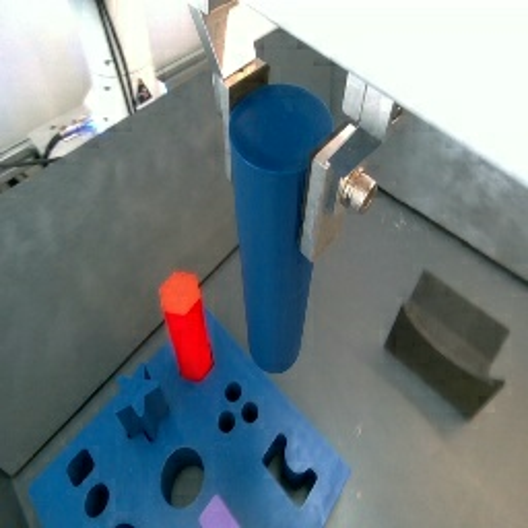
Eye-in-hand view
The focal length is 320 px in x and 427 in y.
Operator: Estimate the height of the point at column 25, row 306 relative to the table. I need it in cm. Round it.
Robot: 9
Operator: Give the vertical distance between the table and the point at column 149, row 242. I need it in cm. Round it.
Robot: 7
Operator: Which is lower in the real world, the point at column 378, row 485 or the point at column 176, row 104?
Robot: point at column 378, row 485
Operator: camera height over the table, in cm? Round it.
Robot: 40
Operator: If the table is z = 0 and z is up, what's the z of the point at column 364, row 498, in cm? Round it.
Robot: 0
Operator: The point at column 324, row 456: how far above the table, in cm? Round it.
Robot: 5
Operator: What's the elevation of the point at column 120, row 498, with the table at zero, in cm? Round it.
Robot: 5
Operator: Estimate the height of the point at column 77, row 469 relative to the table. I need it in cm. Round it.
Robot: 3
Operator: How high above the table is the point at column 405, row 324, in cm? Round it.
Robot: 5
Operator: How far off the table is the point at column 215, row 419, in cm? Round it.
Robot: 5
